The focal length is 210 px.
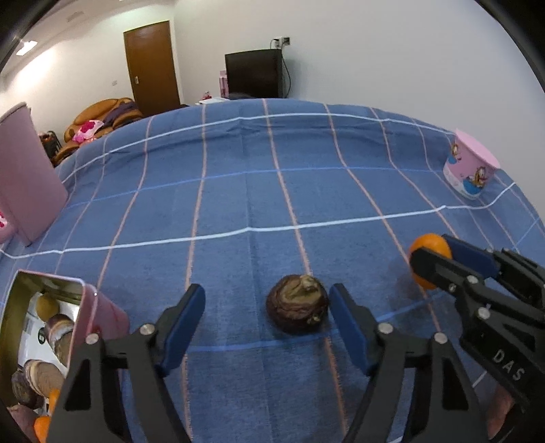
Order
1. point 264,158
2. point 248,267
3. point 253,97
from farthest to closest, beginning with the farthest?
point 253,97 → point 264,158 → point 248,267

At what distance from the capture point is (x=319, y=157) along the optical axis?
253mm

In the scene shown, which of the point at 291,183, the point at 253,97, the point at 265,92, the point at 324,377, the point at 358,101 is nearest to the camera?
the point at 324,377

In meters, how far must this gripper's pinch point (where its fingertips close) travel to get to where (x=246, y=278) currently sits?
0.020

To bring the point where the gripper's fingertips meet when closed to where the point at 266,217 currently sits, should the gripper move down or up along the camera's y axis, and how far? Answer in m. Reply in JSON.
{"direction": "up", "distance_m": 0.048}

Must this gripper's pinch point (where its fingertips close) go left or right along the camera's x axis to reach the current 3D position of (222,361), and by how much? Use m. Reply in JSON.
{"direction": "left", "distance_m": 0.026}

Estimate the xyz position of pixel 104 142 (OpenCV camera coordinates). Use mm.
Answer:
(-273, -152, 245)

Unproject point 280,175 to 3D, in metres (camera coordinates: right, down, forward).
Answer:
(0.016, -0.065, 0.230)

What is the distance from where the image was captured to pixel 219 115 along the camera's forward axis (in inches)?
9.94

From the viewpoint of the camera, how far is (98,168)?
0.814 feet

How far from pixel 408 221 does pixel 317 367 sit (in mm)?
166

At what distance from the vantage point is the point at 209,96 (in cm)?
186.1

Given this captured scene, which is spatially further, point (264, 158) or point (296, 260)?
point (264, 158)

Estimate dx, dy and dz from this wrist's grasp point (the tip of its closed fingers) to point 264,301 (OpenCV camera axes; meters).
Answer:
(-0.001, 0.011, 0.002)

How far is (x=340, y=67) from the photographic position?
0.880 m

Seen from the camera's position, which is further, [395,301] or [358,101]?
[358,101]

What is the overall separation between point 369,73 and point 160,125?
111.0 centimetres

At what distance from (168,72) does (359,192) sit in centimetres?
441.3

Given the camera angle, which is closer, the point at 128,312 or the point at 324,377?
the point at 324,377

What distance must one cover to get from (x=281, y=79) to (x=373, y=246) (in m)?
1.480

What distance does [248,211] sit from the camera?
0.191 m

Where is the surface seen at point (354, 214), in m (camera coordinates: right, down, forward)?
(0.085, -0.018, 0.187)

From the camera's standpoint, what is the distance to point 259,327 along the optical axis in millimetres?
120

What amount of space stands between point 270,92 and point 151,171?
1430mm

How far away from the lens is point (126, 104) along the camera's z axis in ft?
7.410

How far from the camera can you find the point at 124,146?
0.806ft

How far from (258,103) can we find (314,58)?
1.220m
